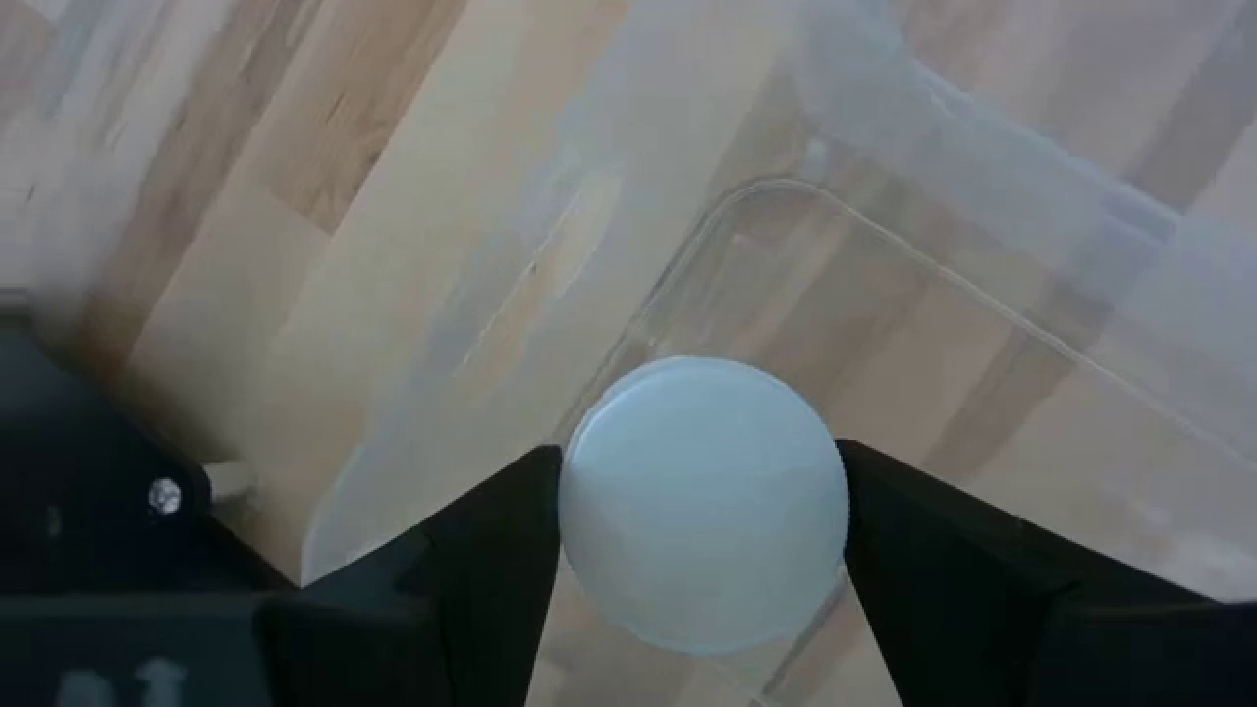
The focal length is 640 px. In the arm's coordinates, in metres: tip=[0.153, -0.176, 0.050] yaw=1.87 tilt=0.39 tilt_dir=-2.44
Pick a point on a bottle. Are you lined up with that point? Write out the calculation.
Bottle: at (706, 499)
Where the gripper would land: (692, 471)
Error right in the picture ≈ 0.004 m
Error up in the picture ≈ -0.002 m
Picture right, in the arm's axes = (cos(yaw), sin(yaw)) = (cos(1.87), sin(1.87)) = (-0.295, 0.956)
Picture up, in the arm's axes = (-sin(yaw), cos(yaw)) = (-0.956, -0.295)
Move = error right × picture right + error up × picture up = 0.004 × (-0.295, 0.956) + (-0.002) × (-0.956, -0.295) = (0.001, 0.004) m
Goal = tip + move = (0.153, -0.176) + (0.001, 0.004) = (0.154, -0.172) m
Distance to move = √(0.001² + 0.004²) = 0.004 m
Lined up (within 0.02 m)? 0.004 < 0.02, so yes
